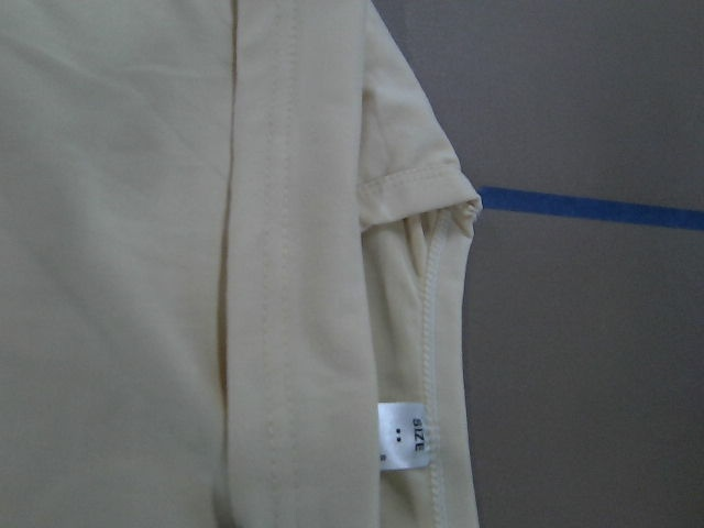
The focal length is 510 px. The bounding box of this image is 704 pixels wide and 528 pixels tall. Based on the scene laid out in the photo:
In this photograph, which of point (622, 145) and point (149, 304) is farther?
point (622, 145)

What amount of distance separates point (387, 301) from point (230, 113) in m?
0.09

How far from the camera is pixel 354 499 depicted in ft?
0.50

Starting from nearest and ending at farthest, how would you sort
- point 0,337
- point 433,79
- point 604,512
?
point 0,337 < point 604,512 < point 433,79

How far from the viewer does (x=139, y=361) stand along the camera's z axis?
15.0cm

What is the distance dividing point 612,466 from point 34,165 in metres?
0.23

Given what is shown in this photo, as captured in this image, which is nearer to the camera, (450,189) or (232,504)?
(232,504)

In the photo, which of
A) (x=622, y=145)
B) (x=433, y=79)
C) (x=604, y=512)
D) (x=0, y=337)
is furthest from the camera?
(x=622, y=145)

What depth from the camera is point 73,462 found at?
0.14 m

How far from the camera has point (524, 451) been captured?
0.597 feet

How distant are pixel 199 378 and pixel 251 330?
0.02m

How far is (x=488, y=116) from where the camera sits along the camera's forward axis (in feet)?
0.73

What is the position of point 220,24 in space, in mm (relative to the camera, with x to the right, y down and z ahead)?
(-49, -88, 189)

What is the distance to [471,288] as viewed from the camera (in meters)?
0.20

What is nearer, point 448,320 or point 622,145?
point 448,320

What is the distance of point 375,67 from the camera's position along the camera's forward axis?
7.84 inches

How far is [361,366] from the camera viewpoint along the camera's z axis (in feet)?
0.54

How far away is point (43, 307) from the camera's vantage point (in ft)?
0.48

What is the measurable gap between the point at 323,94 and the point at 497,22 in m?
0.11

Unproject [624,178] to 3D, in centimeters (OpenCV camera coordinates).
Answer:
(12.5, -3.9, 23.5)

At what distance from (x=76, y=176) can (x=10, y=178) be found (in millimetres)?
18

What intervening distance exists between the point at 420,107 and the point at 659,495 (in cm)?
17.5

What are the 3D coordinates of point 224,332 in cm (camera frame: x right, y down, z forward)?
(-4.0, 2.2, 16.0)
